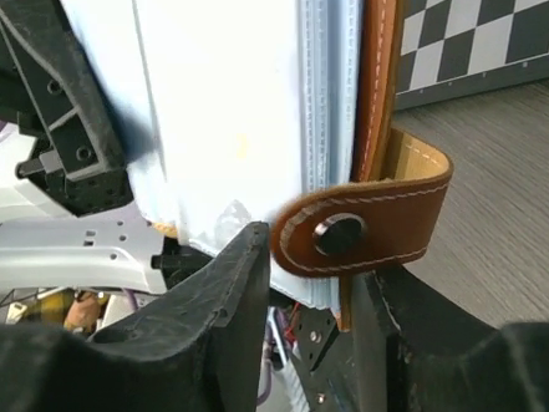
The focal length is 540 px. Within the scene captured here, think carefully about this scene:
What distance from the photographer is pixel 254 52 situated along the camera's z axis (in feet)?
0.415

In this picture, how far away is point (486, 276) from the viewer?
0.329 meters

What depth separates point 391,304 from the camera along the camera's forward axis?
89 mm

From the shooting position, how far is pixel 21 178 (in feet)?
1.230

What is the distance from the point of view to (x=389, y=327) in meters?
0.078

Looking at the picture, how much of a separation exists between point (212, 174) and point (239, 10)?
59 millimetres

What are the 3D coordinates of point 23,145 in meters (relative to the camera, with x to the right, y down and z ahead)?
(-0.173, -0.043, 0.384)

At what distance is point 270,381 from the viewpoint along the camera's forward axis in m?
0.574

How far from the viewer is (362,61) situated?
4.41 inches

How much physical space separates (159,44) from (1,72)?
0.624ft

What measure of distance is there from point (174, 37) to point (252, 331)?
0.283 feet

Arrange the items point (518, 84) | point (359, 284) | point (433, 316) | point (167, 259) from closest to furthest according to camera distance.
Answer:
1. point (433, 316)
2. point (359, 284)
3. point (518, 84)
4. point (167, 259)

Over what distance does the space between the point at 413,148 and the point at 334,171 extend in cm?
2.2

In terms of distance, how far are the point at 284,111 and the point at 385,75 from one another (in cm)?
2.8

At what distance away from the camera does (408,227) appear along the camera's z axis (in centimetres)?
10.7

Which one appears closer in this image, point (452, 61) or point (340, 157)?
point (340, 157)

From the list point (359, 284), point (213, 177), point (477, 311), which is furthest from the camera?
point (477, 311)

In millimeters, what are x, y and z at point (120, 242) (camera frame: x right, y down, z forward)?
(-135, 31, 491)

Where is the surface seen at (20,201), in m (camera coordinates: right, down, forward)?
(-0.177, -0.004, 0.393)

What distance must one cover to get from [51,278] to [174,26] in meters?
0.401

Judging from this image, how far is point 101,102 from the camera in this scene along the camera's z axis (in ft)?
0.666

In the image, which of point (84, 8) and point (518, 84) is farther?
point (518, 84)

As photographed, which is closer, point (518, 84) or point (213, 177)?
point (213, 177)
